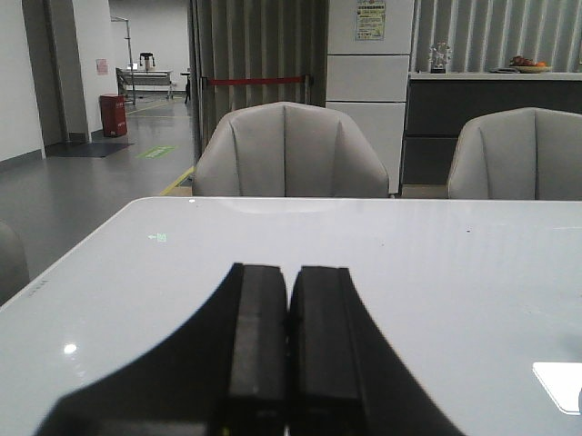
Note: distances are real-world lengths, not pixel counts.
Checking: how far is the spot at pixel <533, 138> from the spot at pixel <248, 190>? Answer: 724 mm
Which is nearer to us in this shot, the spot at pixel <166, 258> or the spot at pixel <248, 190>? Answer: The spot at pixel <166, 258>
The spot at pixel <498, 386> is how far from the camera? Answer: 391 mm
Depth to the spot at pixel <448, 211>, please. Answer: 861 mm
